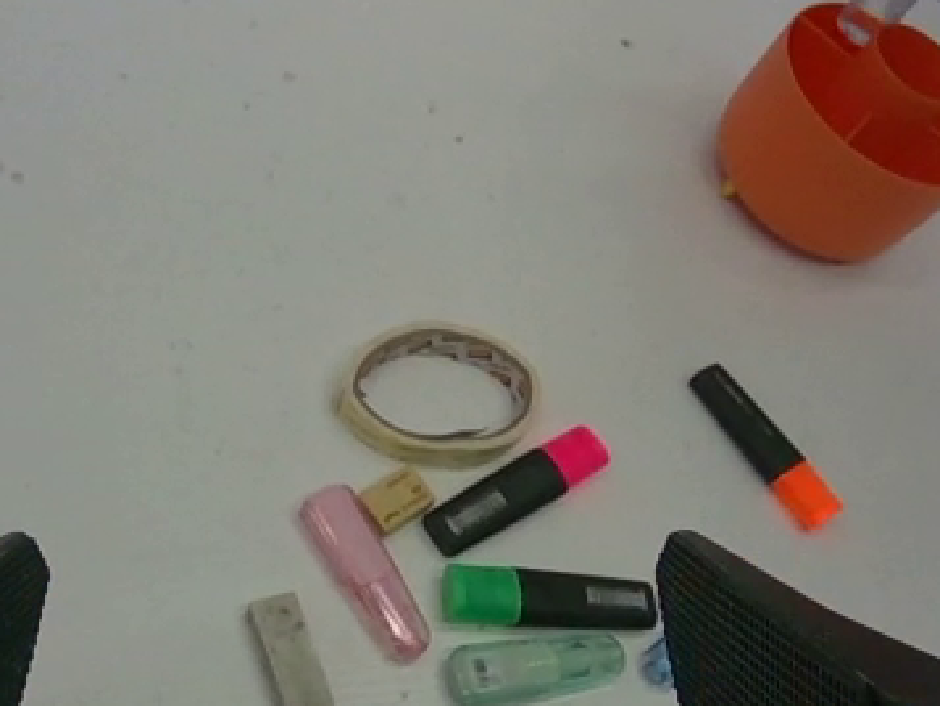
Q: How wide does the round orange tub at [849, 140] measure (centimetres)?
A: Approx. 13.6 centimetres
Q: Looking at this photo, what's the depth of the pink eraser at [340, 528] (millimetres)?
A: Approx. 459 millimetres
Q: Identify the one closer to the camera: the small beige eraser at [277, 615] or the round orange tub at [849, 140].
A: The small beige eraser
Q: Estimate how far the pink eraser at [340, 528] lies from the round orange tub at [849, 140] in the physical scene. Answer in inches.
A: Approx. 15.9 inches
